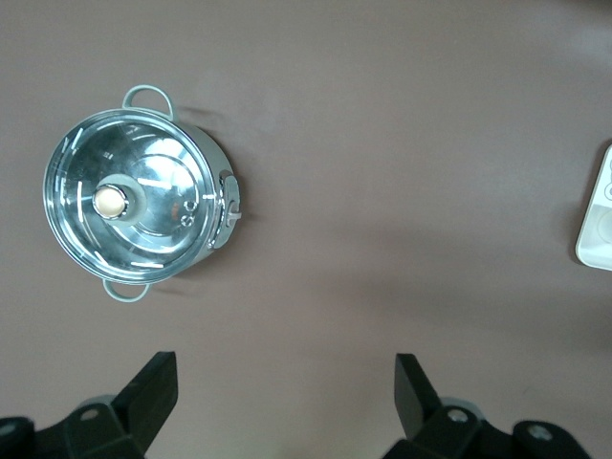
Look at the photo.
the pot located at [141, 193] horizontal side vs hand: Left.
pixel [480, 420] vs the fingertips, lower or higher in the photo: Lower.
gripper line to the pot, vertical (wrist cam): 86 mm up.
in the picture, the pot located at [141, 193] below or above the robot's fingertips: Above.
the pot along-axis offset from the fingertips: 322 mm.
